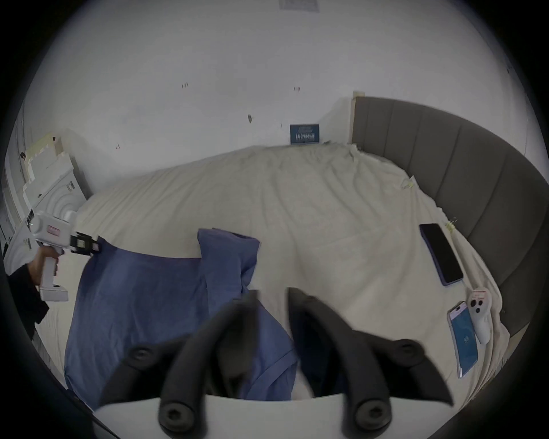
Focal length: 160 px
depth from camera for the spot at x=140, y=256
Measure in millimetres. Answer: It's about 300 millimetres away.
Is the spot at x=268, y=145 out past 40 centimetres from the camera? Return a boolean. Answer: True
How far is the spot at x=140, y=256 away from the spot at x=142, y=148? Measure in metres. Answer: roughly 0.92 metres
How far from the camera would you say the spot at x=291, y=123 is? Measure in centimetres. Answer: Somewhere near 83 centimetres.
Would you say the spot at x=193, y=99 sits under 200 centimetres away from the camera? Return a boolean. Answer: True
